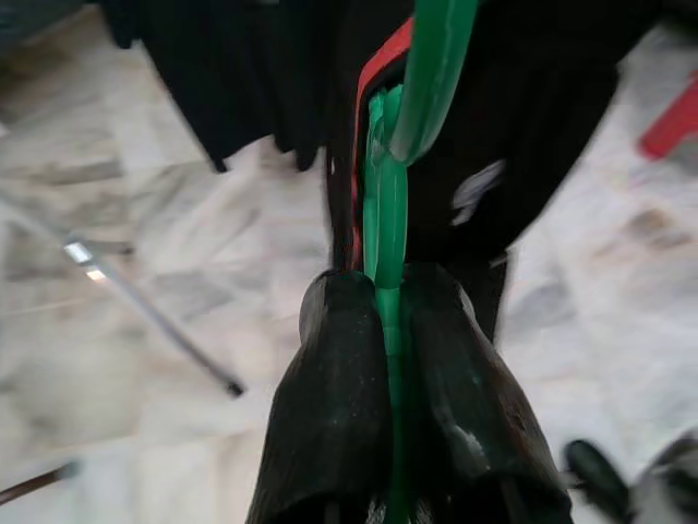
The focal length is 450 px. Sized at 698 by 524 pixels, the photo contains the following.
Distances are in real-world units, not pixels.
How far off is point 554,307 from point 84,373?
3.103ft

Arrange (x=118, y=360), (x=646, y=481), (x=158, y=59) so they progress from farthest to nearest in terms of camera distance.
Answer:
(x=118, y=360)
(x=158, y=59)
(x=646, y=481)

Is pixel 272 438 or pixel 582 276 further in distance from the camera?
pixel 582 276

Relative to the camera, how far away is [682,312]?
84.7cm

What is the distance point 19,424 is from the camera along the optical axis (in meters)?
0.851

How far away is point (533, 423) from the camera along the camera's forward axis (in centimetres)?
6.2

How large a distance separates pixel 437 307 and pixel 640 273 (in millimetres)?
993

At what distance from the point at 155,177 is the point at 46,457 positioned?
644mm

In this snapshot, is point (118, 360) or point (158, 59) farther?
point (118, 360)

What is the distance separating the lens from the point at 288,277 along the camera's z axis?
932 millimetres

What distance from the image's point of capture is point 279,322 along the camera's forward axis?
2.922 ft

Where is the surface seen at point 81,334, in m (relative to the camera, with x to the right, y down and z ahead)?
(-0.566, 0.152, 0.913)

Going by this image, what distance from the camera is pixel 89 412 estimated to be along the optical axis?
0.849 metres

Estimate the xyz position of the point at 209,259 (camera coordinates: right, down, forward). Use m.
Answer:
(-0.314, -0.005, 0.968)

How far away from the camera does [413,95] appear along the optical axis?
0.059 meters

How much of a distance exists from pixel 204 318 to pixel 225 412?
0.196 meters

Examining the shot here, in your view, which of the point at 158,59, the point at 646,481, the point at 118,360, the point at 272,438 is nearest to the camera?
the point at 272,438

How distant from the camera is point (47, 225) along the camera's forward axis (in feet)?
1.983

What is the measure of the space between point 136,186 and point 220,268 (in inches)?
13.60

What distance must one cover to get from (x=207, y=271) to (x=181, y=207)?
0.193 metres

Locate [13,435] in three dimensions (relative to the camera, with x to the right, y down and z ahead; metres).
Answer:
(-0.653, 0.334, 0.845)

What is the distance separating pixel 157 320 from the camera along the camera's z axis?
73.2cm
